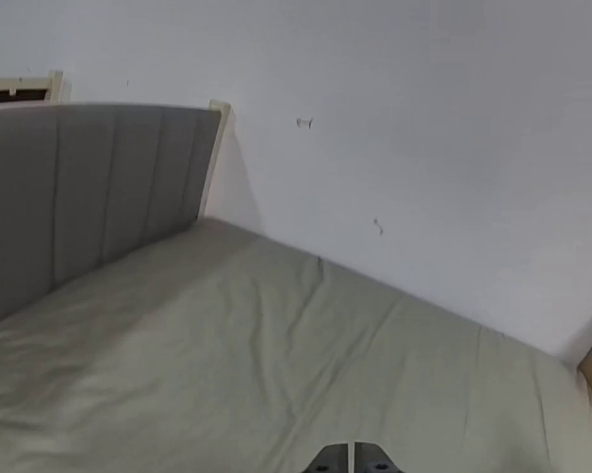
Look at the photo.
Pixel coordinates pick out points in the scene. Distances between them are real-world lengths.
[request] Say how far pixel (212,72) is from pixel (238,184).
[reply] 397 millimeters
[request] Need depth of pixel (438,4) from the camera.
[reply] 890 millimeters
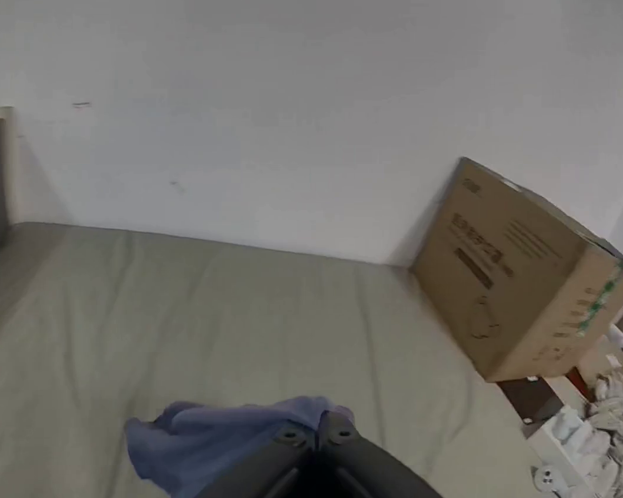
[request] Say how far pixel (442,453) is from pixel (462,422).
[reply] 127 millimeters
[request] Need depth of pixel (90,82) from the camera.
[reply] 743 millimeters
